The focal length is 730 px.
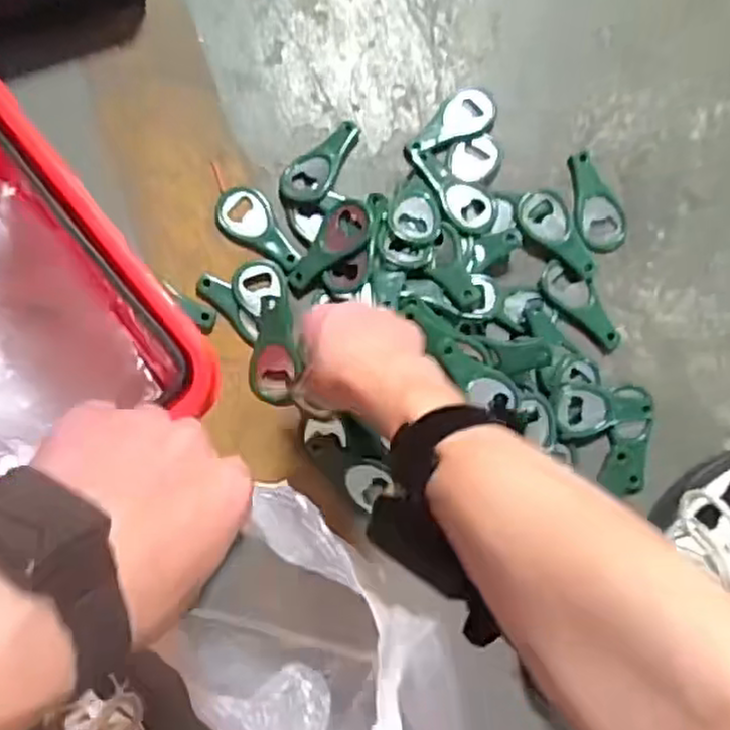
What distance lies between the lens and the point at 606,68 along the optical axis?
0.71 m

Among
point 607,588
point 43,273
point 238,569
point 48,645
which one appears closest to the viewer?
point 48,645

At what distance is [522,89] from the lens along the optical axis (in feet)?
2.27

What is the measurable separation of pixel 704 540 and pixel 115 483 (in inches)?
19.25

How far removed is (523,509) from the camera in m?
0.31

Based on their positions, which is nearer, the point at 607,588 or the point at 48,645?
the point at 48,645

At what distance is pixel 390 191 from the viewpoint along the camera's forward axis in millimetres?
676

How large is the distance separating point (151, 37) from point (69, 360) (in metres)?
0.31

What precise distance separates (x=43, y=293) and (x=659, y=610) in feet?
1.64

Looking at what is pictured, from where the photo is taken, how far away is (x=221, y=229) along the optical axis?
2.143ft

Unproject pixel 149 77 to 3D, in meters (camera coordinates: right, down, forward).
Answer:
(-0.198, -0.264, 0.652)

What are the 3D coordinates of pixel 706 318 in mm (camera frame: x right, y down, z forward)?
(312, -42, 701)

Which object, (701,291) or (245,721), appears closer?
(245,721)

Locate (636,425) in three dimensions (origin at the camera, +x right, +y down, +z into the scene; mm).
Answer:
(241, 54, 674)

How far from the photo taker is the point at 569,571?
0.28m

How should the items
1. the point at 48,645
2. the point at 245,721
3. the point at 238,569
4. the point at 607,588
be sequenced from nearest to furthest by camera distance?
the point at 48,645 < the point at 607,588 < the point at 245,721 < the point at 238,569

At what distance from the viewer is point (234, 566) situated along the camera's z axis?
24.94 inches

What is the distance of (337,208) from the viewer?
25.54 inches

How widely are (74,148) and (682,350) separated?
58.7 cm

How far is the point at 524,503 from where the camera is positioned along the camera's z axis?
0.31 m

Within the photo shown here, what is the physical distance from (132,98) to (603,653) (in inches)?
23.43

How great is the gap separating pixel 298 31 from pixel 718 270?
445 millimetres

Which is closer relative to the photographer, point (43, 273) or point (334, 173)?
point (43, 273)
